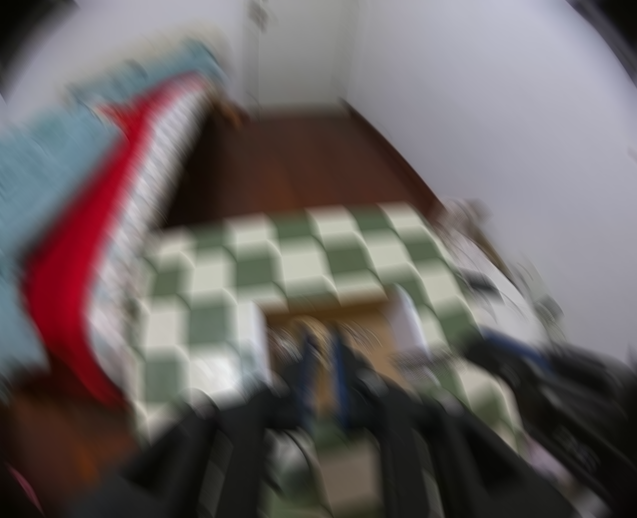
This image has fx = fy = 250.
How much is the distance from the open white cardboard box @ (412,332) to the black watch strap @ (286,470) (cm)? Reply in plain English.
The distance separating the open white cardboard box @ (412,332) and the black watch strap @ (286,470) is roughly 21.7 centimeters.
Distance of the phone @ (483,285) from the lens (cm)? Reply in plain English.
The range from the camera to the phone @ (483,285) is 66.5 centimeters.
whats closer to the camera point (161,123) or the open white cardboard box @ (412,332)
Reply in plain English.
Looking at point (161,123) and the open white cardboard box @ (412,332), what sits nearer the lens is the open white cardboard box @ (412,332).
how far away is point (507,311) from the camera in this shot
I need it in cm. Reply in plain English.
The camera depth at point (507,311) is 59.1 centimeters.
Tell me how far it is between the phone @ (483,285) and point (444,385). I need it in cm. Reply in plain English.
Measured point to point, the phone @ (483,285) and point (444,385) are 54.1 centimeters apart.
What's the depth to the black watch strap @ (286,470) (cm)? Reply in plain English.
Relative to the camera, the black watch strap @ (286,470) sits at a depth of 20.5 centimeters.
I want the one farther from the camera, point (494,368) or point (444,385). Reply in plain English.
Between point (494,368) and point (444,385), the one lying at greater depth is point (444,385).
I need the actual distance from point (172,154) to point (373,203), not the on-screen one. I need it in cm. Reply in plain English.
In the real scene, point (172,154) and point (373,203) are separated by 89.3 centimeters, point to point.
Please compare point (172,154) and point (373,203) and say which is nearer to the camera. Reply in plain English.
Between point (172,154) and point (373,203), the one more in the foreground is point (172,154).
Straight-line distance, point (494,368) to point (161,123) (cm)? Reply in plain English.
The straight-line distance between point (494,368) and point (161,123) is 101.8 centimeters.
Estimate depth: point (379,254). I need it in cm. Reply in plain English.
Point (379,254) lies at roughly 39.2 centimeters from the camera.
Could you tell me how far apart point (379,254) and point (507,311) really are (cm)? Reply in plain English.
The distance from point (379,254) to point (507,311) is 54.5 centimeters.
